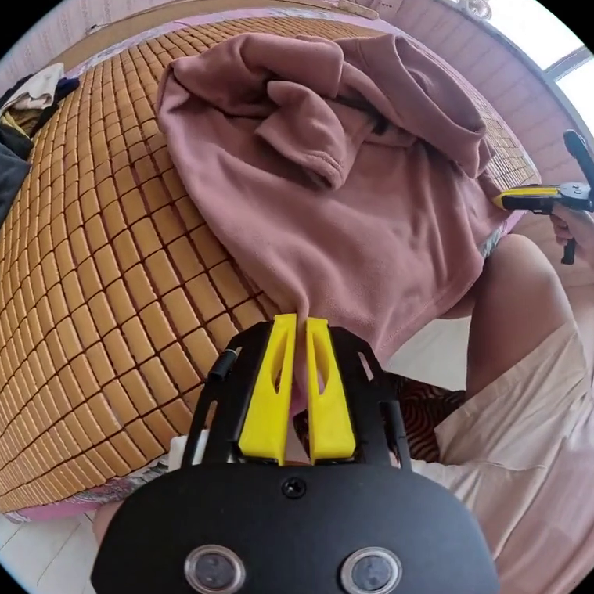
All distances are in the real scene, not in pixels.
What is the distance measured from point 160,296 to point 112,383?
0.095 m

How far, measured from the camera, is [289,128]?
0.614 feet

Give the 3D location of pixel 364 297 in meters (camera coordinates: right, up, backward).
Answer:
(0.062, 0.001, -0.195)

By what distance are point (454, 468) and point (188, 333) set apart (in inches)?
13.20

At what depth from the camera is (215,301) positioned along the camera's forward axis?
0.181m

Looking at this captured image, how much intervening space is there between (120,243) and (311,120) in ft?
0.720

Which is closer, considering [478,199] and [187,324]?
[187,324]

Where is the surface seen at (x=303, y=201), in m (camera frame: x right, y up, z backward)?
(0.005, 0.090, -0.197)

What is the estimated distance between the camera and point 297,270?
18.5cm

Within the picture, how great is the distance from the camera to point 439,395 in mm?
295

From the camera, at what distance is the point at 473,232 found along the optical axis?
0.253 meters

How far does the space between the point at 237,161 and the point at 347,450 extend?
9.45 inches

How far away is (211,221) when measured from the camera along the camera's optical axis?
0.178m

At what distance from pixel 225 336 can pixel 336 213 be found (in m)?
0.152

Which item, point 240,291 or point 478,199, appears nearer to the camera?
point 240,291

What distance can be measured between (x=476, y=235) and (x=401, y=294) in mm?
193

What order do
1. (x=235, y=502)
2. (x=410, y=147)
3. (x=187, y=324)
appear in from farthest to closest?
(x=410, y=147) > (x=187, y=324) > (x=235, y=502)

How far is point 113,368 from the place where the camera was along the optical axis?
0.152 metres

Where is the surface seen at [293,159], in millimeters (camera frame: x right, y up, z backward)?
(-4, 131, -187)

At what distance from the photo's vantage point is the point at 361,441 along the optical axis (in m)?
0.058

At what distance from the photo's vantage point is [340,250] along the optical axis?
0.649 ft

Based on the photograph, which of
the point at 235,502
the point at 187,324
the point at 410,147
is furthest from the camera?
the point at 410,147

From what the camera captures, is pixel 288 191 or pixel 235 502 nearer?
pixel 235 502
